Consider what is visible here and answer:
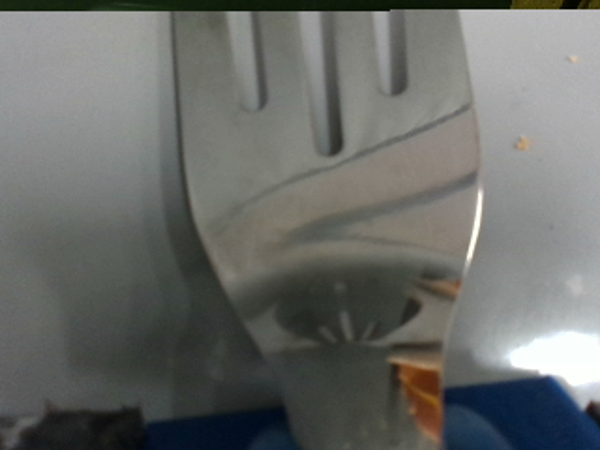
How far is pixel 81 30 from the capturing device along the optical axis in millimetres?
89

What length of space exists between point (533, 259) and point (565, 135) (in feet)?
0.064

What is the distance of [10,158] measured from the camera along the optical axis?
3.43 inches

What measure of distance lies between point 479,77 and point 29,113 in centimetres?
6.9

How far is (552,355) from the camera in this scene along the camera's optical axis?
0.083 metres

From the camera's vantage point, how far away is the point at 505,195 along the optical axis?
8.6cm

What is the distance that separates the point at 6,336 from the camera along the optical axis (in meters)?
0.083

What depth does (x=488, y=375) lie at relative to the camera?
0.083m

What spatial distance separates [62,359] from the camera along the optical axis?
83mm

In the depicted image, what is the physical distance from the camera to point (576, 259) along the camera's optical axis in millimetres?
85

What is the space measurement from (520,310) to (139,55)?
6.9cm

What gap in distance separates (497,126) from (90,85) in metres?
0.063

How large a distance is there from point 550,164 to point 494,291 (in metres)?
0.021

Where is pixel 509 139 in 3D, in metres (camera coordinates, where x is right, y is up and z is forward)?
(0.030, 0.013, 0.087)

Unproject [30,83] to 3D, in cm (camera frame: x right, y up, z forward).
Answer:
(-4.3, 2.2, 8.9)

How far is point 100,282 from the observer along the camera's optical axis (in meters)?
0.084

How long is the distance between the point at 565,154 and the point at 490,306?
2.6cm

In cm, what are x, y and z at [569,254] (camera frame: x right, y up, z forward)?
(3.8, -0.4, 8.5)
